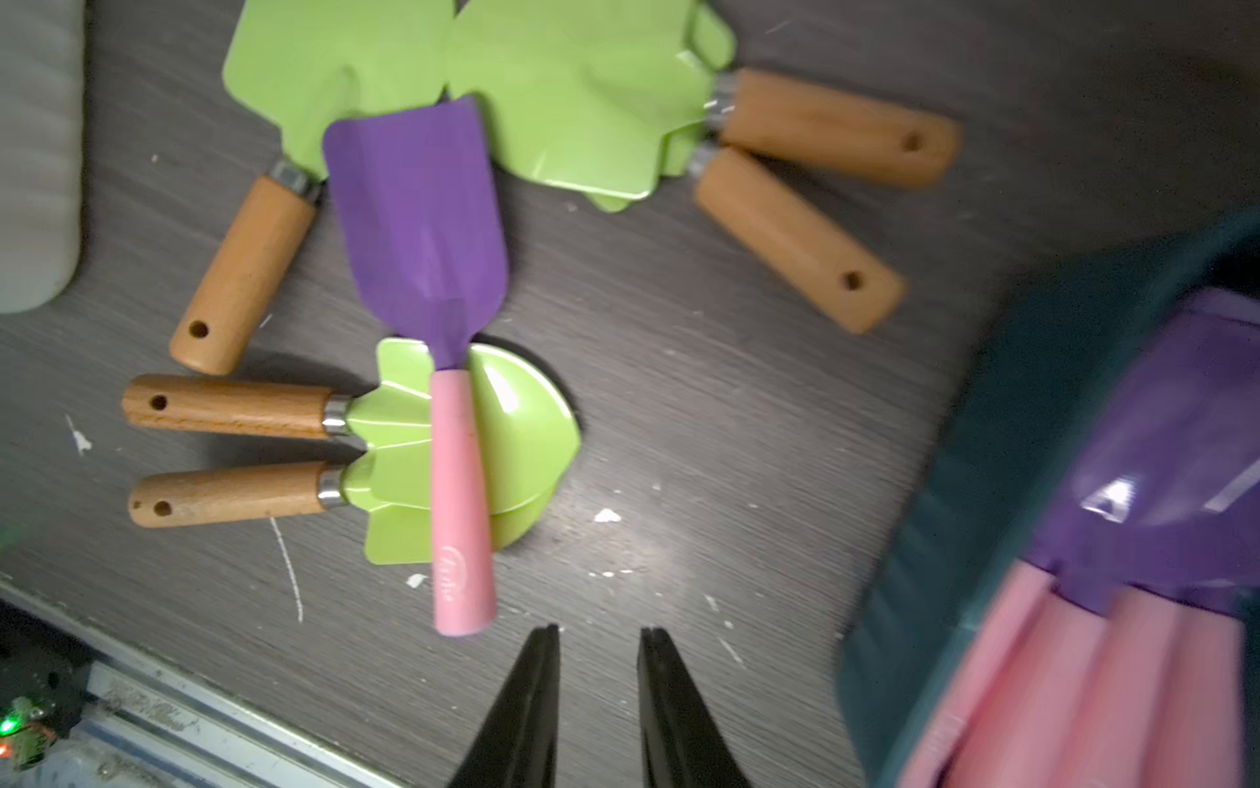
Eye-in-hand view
**Rotate the picture 270 degrees clockwise. Does the wooden handle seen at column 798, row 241 end up below or above the shovel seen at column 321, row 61?**
above

**In pixel coordinates where y counts downward from the top row, which of the shovel or the wooden handle has the smaller y value?**
the shovel

**To stop the wooden handle from being pushed sideways into the shovel, which side of the wooden handle should a stopper go on, left or right, as the camera sees it?**
left

